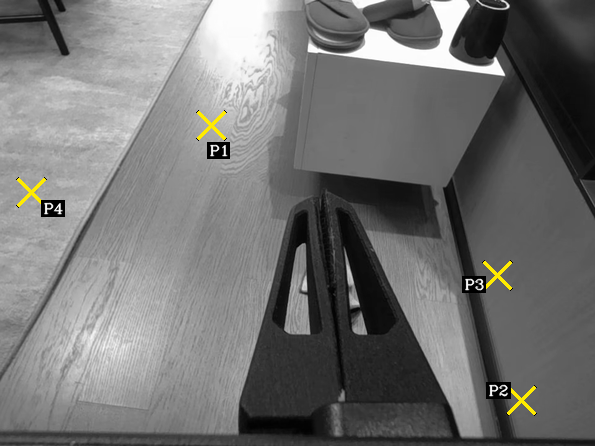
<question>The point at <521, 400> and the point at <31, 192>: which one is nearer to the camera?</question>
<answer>point at <521, 400></answer>
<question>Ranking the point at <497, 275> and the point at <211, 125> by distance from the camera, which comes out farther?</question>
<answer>point at <211, 125></answer>
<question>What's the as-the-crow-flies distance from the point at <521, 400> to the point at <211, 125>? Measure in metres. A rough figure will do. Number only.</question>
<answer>1.04</answer>
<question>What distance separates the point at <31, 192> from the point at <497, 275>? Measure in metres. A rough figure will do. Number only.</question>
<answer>1.09</answer>
